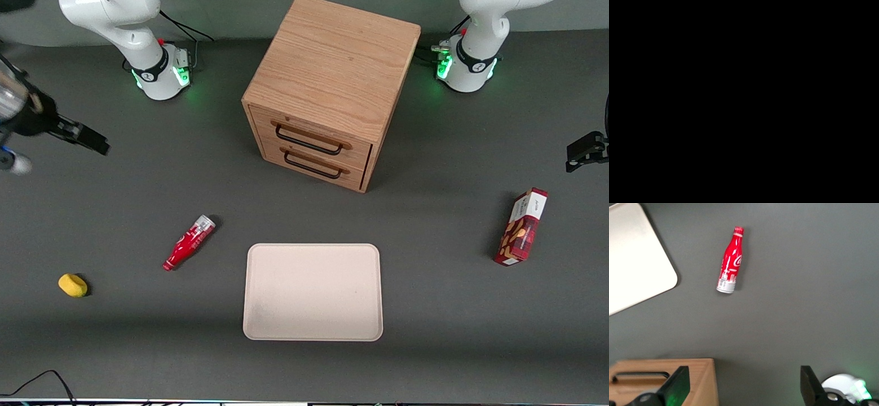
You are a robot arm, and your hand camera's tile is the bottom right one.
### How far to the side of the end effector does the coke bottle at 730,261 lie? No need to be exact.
I'd say 0.06 meters to the left.

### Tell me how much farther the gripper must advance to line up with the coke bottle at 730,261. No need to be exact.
Close to 0.38 meters.

